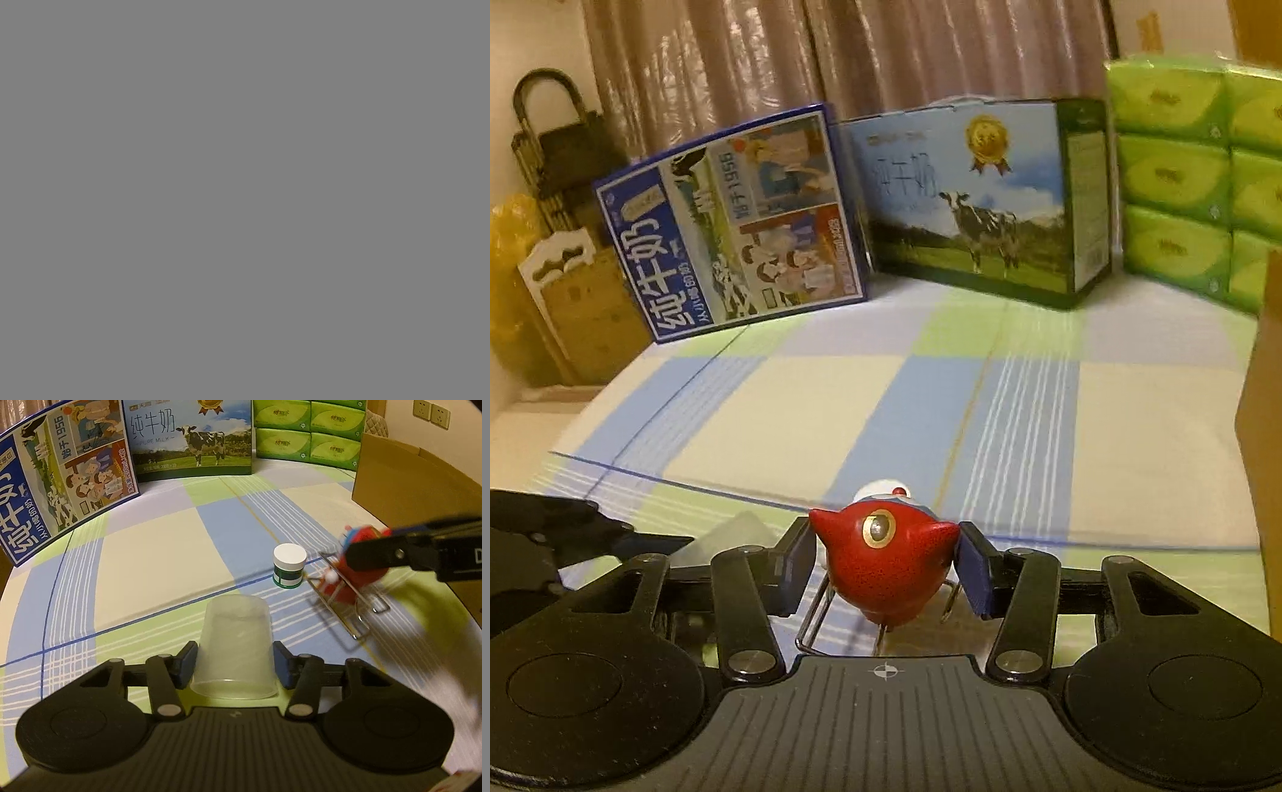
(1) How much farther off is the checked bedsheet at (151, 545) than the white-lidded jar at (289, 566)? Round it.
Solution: 7 cm.
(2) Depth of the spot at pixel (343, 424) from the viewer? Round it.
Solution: 36 cm.
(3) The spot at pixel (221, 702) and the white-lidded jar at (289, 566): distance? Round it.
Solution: 13 cm.
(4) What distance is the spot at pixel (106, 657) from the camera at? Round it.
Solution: 17 cm.
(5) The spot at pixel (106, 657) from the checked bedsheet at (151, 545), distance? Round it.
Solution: 15 cm.
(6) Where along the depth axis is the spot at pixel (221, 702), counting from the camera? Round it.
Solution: 14 cm.
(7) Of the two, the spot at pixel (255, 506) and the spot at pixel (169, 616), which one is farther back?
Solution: The spot at pixel (255, 506).
